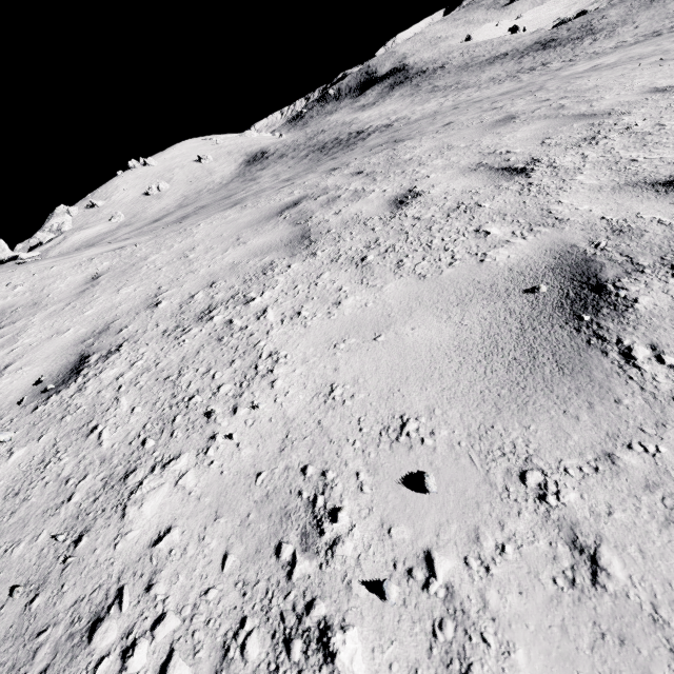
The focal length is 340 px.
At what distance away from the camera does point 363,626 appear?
0.80m

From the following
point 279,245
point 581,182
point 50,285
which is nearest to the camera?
point 581,182

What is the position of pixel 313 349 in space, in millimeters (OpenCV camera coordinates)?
(-125, 64, 1779)

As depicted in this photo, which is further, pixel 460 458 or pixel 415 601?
pixel 460 458

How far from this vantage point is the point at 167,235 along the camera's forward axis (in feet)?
18.3

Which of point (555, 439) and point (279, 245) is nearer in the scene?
point (555, 439)

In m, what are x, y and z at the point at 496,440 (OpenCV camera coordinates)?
(0.51, 0.33, 1.08)

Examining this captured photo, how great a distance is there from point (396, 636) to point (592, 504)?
1.93ft

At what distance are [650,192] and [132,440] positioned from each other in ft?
10.9

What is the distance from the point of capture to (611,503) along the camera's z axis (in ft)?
2.82

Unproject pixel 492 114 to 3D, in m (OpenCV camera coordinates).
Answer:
(3.14, -4.51, 6.82)

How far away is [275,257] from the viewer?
10.4 feet

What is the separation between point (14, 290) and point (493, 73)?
75091 millimetres

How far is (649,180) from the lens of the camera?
230cm

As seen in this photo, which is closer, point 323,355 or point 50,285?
point 323,355

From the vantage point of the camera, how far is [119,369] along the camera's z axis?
7.21 ft

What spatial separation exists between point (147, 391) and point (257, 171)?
288ft

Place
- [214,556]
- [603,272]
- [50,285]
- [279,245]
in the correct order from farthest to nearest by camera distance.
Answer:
[50,285]
[279,245]
[603,272]
[214,556]

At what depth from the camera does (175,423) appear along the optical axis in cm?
159

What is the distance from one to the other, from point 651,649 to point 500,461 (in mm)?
448

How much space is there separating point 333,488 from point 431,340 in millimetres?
806

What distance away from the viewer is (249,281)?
2842 millimetres

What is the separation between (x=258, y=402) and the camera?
1.50 meters
